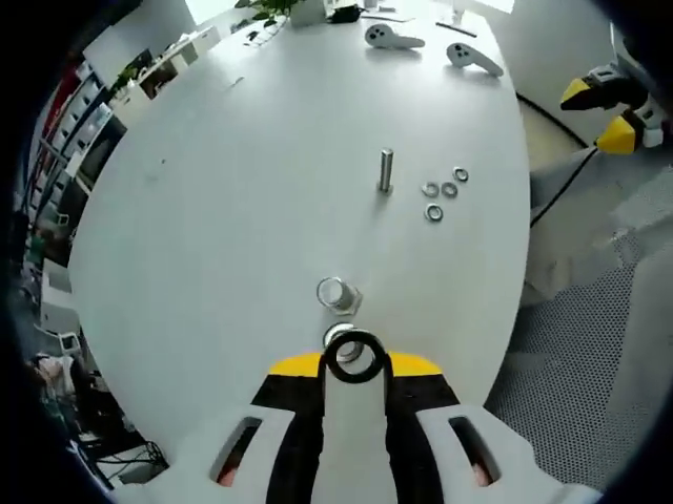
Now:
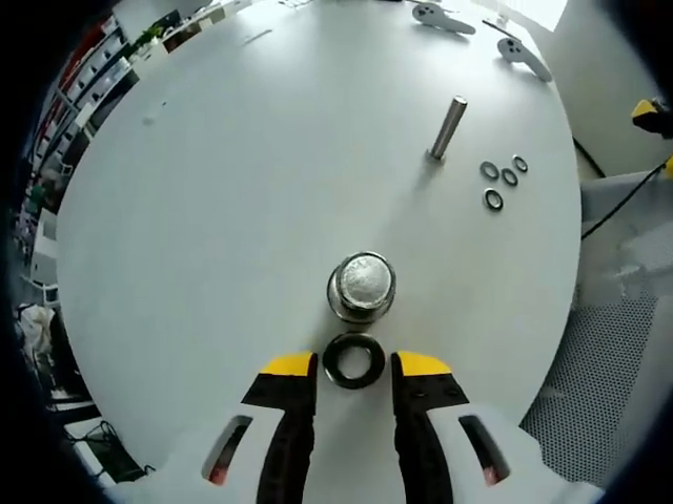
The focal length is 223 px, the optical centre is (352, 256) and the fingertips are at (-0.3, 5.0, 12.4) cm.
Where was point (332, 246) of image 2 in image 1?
[313, 273]
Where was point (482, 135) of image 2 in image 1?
[424, 157]
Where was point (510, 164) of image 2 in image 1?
[451, 177]
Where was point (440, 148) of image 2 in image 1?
[385, 183]
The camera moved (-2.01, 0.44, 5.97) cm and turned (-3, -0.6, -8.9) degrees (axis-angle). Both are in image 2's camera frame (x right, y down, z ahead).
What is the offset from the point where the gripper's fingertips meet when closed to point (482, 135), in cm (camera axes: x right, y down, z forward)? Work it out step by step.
In image 1: (424, 157)
Lens distortion: too large to triangulate
Depth by eye ≈ 16.3 cm
Right of the camera ≈ 12.4 cm
Down from the camera ≈ -11.5 cm
Offset = (right, down, depth) - fingertips = (12.4, -11.5, 16.3) - (-0.3, 5.0, 12.4) = (12.7, -16.5, 3.9) cm
Between the fingers? no
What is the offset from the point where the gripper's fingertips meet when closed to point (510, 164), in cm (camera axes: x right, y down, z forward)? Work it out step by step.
In image 1: (451, 177)
Lens distortion: too large to triangulate
Depth by eye ≈ 15.6 cm
Right of the camera ≈ 14.8 cm
Down from the camera ≈ -8.6 cm
Offset = (right, down, depth) - fingertips = (14.8, -8.6, 15.6) - (-0.3, 5.0, 12.4) = (15.1, -13.6, 3.2) cm
Between the fingers? no
